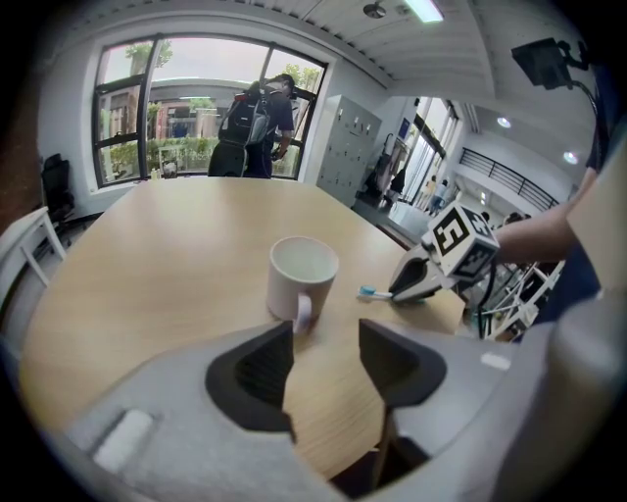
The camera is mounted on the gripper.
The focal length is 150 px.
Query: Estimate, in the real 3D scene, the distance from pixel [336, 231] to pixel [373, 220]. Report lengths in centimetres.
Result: 250.0
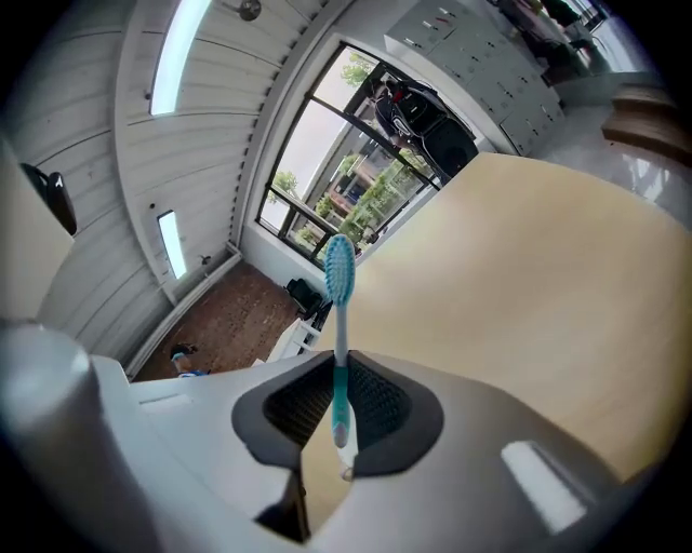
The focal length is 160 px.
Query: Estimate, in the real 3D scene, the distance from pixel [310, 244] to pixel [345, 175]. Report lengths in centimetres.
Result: 144.3
